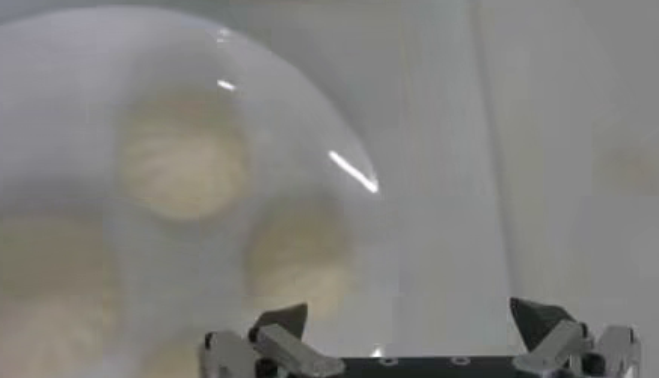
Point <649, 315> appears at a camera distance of 426 mm.
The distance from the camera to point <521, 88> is 520 mm.
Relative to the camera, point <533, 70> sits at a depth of 509 mm.
